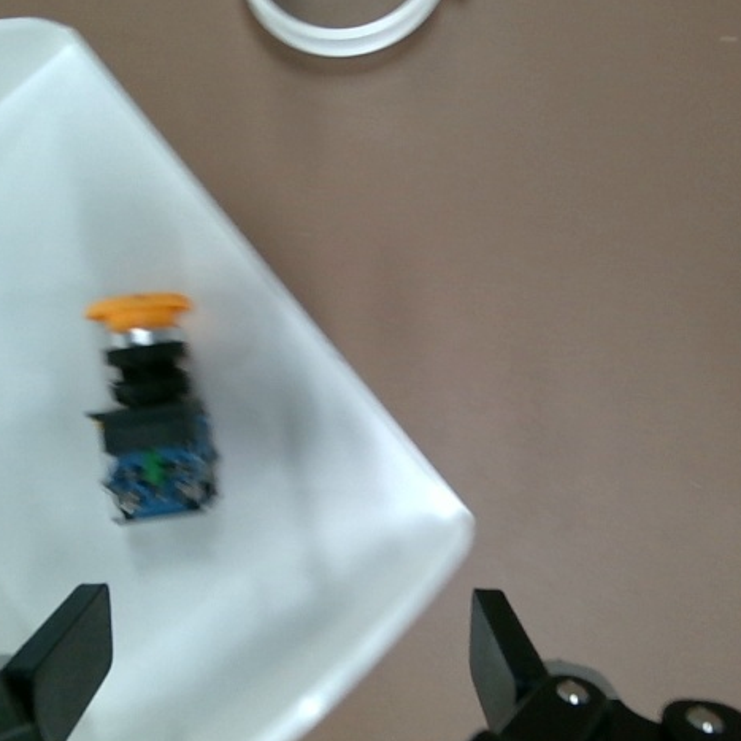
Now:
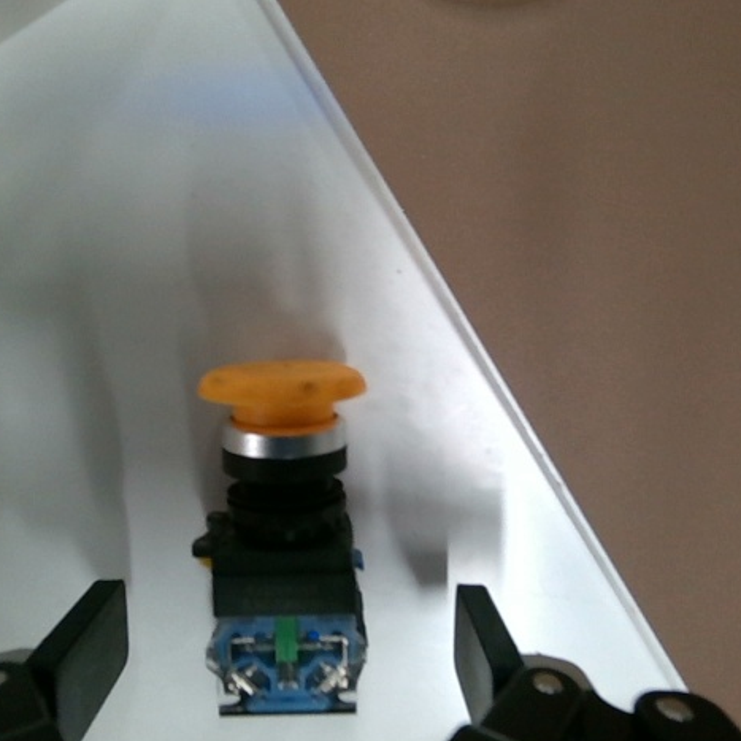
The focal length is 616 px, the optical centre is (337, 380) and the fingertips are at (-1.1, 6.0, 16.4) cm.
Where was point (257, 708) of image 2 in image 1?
[140, 515]
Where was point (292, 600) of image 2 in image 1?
[155, 439]
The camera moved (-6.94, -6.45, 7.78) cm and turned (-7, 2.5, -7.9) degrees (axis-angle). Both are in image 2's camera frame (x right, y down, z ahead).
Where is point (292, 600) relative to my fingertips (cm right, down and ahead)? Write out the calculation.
Match in image 1: (155, 439)
Lens distortion: small
Corrected for the turn = (155, 439) rotated by (7, -2.5, 7.9) degrees = (124, 336)
Parallax in y = 336 − 600 = -264 px
Pixels from centre = 336 − 380 = -44 px
Depth = (focal length × move down − pixels from centre × move ahead) ÷ parallax = (616 × (-6.45) − (-44) × 7.78) ÷ (-264) = (-3973.2 − (-342.32)) ÷ (-264) = -3630.88 ÷ (-264) = 13.8 cm
Right of the camera = (x − centre x) × depth ÷ focal length = (292 − 337) × 13.8 ÷ 616 = -1.0 cm
Down from the camera = (y − centre y) × depth ÷ focal length = (600 − 380) × 13.8 ÷ 616 = 4.9 cm
From the fingertips = (right, down, depth) − fingertips = (-1.0, 4.9, 13.8) − (-1.1, 6.0, 16.4) = (0.1, -1.1, -2.6) cm
Between the fingers? maybe
